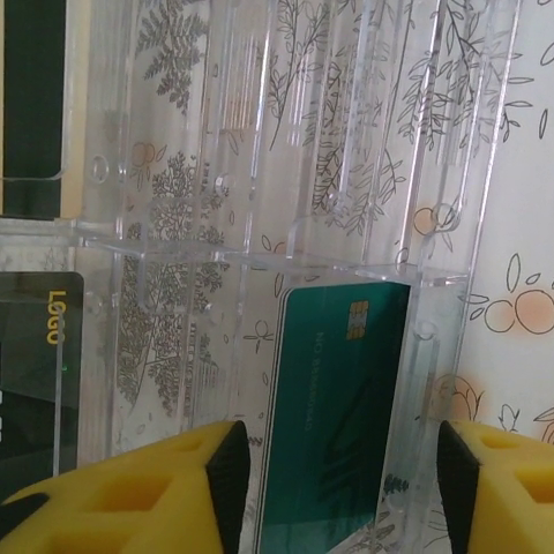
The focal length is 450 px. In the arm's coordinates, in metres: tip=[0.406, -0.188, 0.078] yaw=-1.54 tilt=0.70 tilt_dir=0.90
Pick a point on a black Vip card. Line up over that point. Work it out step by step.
Black Vip card: at (13, 381)
Where the gripper would land: (443, 379)
Gap right in the picture ≈ -0.078 m
Gap up in the picture ≈ 0.009 m
Picture right, in the arm's axes = (cos(yaw), sin(yaw)) = (cos(-1.54), sin(-1.54)) = (0.031, -1.000)
Picture up, in the arm's axes = (-sin(yaw), cos(yaw)) = (1.000, 0.031)
Move = gap right × picture right + gap up × picture up = -0.078 × (0.031, -1.000) + 0.009 × (1.000, 0.031) = (0.007, 0.078) m
Goal = tip + move = (0.406, -0.188) + (0.007, 0.078) = (0.413, -0.110) m
Length of the move = √(0.007² + 0.078²) = 0.078 m
Lined up before moving (within 0.02 m)? 0.078 ≥ 0.02, so no
